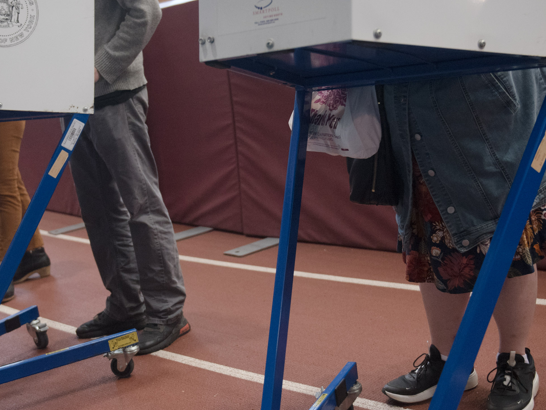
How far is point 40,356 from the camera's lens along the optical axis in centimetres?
269

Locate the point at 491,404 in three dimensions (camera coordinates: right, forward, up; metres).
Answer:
(0.67, 2.16, -0.61)

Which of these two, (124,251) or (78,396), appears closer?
(78,396)

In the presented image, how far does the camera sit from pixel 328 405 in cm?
205

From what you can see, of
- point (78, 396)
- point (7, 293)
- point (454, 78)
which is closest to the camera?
point (454, 78)

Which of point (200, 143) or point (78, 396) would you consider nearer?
point (78, 396)

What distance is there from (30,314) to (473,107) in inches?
90.1

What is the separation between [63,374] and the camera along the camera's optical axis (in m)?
2.94

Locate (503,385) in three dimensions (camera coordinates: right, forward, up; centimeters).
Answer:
(70, 216, -55)

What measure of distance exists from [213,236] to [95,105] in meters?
2.58

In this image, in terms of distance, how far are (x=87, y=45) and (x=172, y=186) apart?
3.34 meters

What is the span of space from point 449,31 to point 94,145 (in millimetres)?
2022

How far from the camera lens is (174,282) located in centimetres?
314

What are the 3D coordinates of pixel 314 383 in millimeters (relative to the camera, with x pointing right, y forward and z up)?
(156, 2614, -674)

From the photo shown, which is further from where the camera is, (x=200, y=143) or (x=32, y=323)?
(x=200, y=143)

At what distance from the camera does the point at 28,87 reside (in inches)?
95.3

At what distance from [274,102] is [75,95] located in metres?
2.39

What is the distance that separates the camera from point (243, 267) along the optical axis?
448 centimetres

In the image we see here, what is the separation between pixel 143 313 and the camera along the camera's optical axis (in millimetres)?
3314

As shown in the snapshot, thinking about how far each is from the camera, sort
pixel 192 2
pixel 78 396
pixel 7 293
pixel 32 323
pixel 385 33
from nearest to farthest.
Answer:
pixel 385 33
pixel 78 396
pixel 32 323
pixel 7 293
pixel 192 2

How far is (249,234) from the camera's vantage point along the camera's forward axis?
532 centimetres

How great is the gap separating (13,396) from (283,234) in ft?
5.50

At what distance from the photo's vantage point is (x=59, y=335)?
3.44 meters
